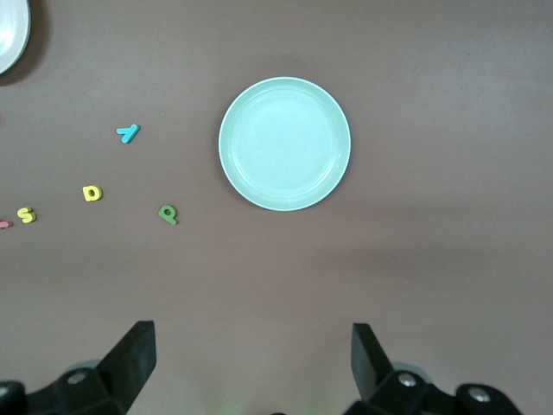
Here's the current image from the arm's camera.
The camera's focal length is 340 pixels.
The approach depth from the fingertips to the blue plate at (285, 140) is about 14.7 in.
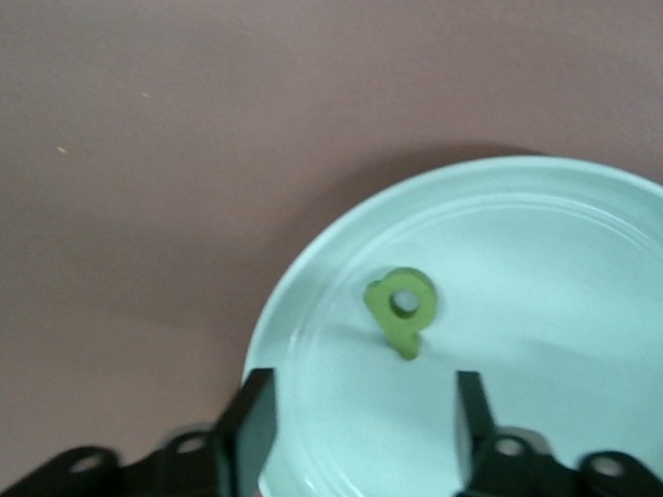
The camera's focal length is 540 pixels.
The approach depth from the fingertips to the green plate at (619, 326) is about 1.6 in.
